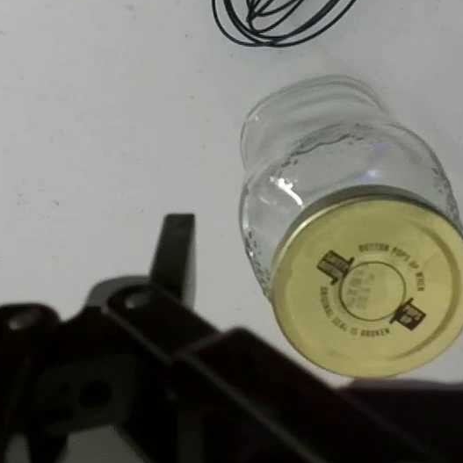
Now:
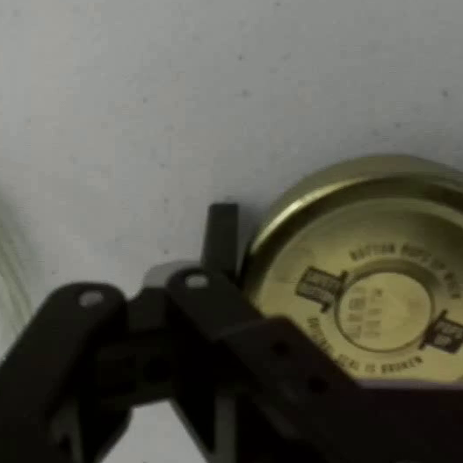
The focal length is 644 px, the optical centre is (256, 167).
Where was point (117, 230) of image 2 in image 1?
[443, 129]
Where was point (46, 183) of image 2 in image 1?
[413, 108]
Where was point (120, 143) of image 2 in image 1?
[450, 88]
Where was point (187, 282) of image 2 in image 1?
on the gripper
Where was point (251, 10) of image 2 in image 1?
out of view
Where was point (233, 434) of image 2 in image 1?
on the gripper
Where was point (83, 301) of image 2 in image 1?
on the gripper
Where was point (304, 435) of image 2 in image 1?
on the gripper
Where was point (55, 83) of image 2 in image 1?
[424, 61]
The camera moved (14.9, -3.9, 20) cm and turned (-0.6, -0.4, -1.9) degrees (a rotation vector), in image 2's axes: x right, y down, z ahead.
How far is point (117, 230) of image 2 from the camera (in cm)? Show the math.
Same point in image 1: (443, 129)
Lens distortion: small
Corrected for the turn = (443, 129) rotated by (0.6, 0.4, 1.9) degrees = (449, 128)
Disparity in x = 449 − 117 = 332 px
Pixels from centre = 449 − 256 = 193 px
Depth = (focal length × move right − pixels from centre × move ahead) / disparity = (644 × 14.9 − 193 × 20) / 332 = (9595.6 − 3860) / 332 = 5735.6 / 332 = 17.3 cm
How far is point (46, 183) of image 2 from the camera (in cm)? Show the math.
Same point in image 1: (413, 108)
Lens distortion: small
Corrected for the turn = (413, 108) rotated by (0.6, 0.4, 1.9) degrees = (420, 106)
Disparity in x = 420 − 46 = 374 px
Pixels from centre = 420 − 256 = 164 px
Depth = (focal length × move right − pixels from centre × move ahead) / disparity = (644 × 14.9 − 164 × 20) / 374 = (9595.6 − 3280) / 374 = 6315.6 / 374 = 16.9 cm
